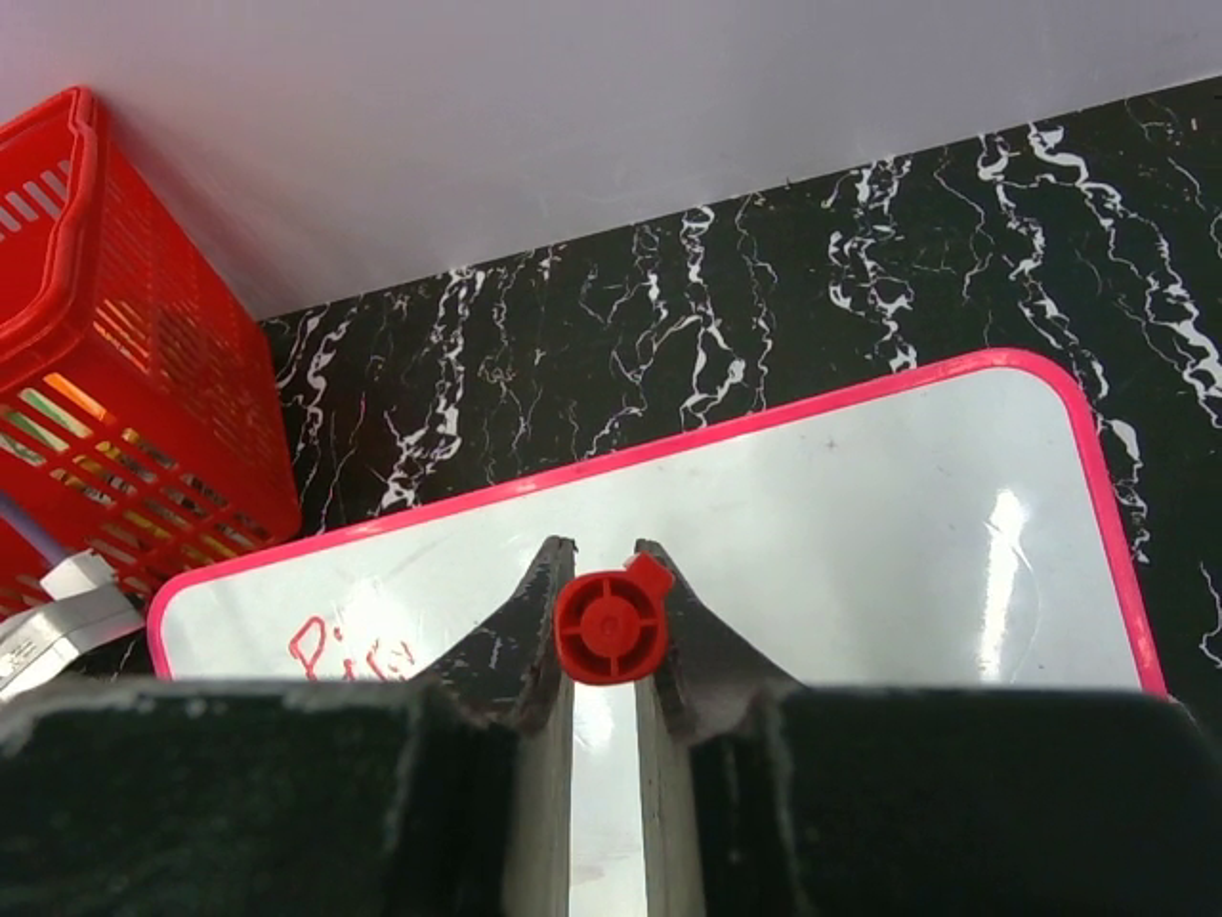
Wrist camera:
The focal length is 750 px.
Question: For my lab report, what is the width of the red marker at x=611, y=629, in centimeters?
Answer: 1.4 centimeters

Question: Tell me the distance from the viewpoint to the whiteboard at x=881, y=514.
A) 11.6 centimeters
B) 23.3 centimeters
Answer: B

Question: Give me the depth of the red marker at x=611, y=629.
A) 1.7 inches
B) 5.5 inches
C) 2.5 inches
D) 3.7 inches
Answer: D

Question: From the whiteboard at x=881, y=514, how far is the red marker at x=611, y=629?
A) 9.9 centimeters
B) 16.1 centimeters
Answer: B

